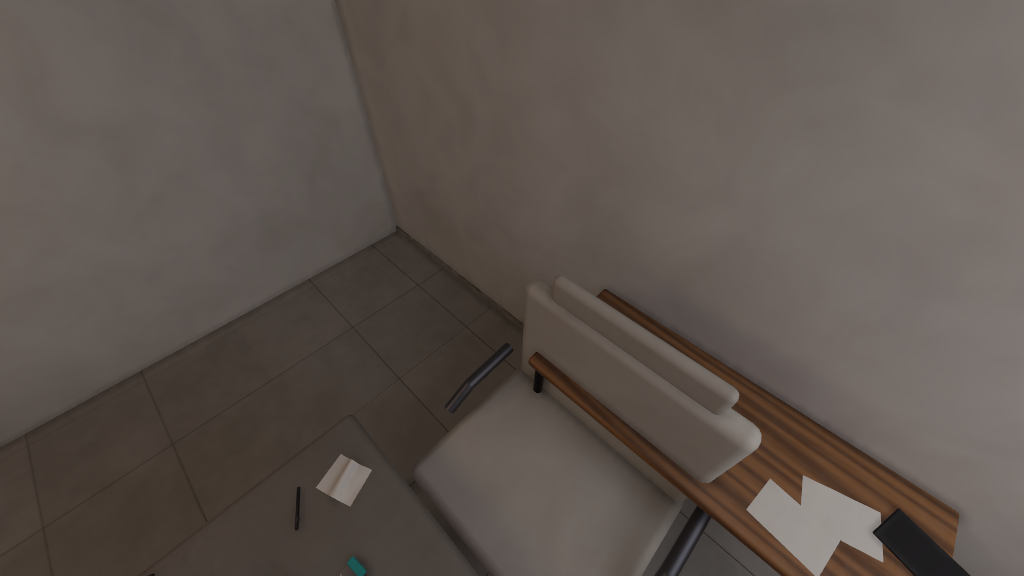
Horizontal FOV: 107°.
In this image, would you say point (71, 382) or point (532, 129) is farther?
point (71, 382)

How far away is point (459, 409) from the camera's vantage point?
223.2cm

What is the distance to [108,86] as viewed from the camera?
1.659 m

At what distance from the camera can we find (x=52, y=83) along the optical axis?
1.546 meters

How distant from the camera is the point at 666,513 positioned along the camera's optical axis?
140.4 cm

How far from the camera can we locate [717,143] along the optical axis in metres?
1.103

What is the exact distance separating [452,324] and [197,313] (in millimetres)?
1626

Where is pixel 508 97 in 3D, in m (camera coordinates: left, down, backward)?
(0.015, -0.791, -1.577)

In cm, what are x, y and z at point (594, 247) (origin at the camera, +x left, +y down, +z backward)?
(-36.9, -18.1, -169.8)

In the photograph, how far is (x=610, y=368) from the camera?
4.094 feet

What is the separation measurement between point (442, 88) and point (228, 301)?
6.624 feet

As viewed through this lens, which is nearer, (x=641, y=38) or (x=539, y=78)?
(x=641, y=38)

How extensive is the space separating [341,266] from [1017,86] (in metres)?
3.244

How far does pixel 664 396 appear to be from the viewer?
1125 mm

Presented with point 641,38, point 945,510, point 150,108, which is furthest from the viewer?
point 150,108

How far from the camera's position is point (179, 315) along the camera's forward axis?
2374 millimetres

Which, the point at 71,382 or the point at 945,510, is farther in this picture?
the point at 71,382

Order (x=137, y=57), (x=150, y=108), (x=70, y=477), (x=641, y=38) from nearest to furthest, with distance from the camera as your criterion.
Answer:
1. (x=641, y=38)
2. (x=137, y=57)
3. (x=150, y=108)
4. (x=70, y=477)

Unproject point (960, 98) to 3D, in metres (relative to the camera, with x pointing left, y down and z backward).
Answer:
(-0.880, -0.372, -0.745)

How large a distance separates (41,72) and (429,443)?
2.303 meters

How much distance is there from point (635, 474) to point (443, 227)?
1903mm

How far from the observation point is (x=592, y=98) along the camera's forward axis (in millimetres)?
1308

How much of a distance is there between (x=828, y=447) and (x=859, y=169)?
0.966m
